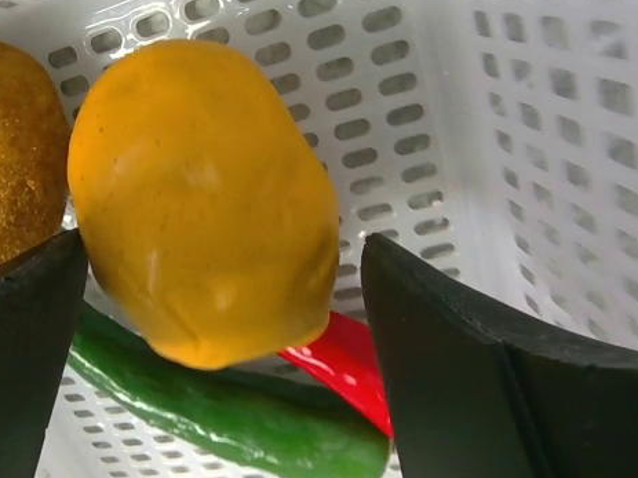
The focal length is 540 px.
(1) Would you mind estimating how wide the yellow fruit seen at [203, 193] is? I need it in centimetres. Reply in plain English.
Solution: Close to 5.8 cm.
